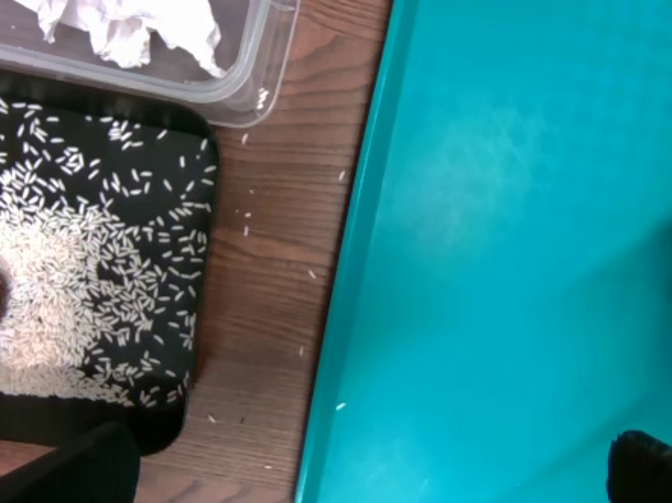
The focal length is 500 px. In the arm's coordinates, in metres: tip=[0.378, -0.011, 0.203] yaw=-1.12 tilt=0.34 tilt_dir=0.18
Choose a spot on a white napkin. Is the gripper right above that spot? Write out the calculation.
White napkin: at (125, 28)
Going straight down, the gripper lands at: (341, 289)
Offset right in the picture ≈ -0.108 m
Offset up in the picture ≈ 0.135 m
Picture right, in the arm's axes = (cos(yaw), sin(yaw)) = (cos(-1.12), sin(-1.12)) = (0.436, -0.900)
Picture up, in the arm's axes = (-sin(yaw), cos(yaw)) = (0.900, 0.436)
Move = offset right * picture right + offset up * picture up = -0.108 * (0.436, -0.900) + 0.135 * (0.900, 0.436) = (0.074, 0.156) m
Target = tip + move = (0.378, -0.011) + (0.074, 0.156) = (0.452, 0.145) m
Length of the move = sqrt(0.074^2 + 0.156^2) = 0.173 m
Lined up (within 0.02 m)? 0.173 >= 0.02, so no
